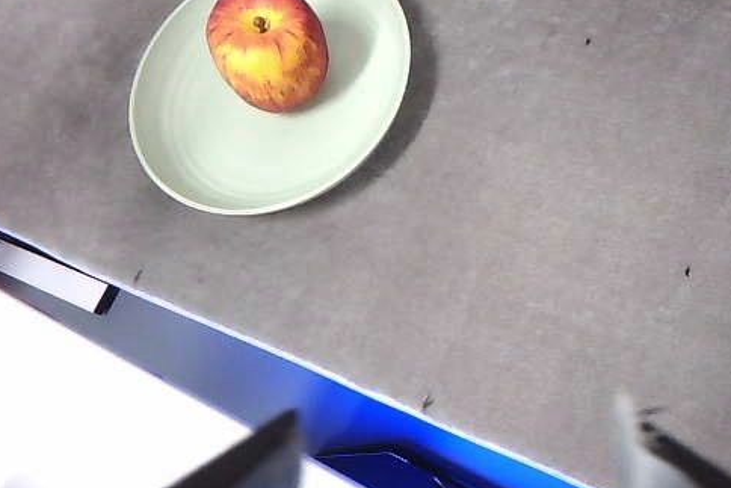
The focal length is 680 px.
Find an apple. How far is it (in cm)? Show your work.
Pixel: (265, 33)
Endpoints: (229, 84), (308, 5)
Size in pixels = sqrt((308 - 229)^2 + (84 - 5)^2) = 112 px
True size ≈ 6.8 cm
Distance = focal length * true size / size in pixels = 680 * 6.8 / 112 = 41.3 cm
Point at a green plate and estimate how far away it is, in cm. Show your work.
Pixel: (225, 156)
Endpoints: (137, 150), (404, 17)
Size in pixels = sqrt((404 - 137)^2 + (150 - 17)^2) = 298 px
True size ≈ 19.6 cm
Distance = focal length * true size / size in pixels = 680 * 19.6 / 298 = 44.7 cm
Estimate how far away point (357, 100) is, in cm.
45.6
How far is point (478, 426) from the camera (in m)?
0.375
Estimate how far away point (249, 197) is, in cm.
44.2
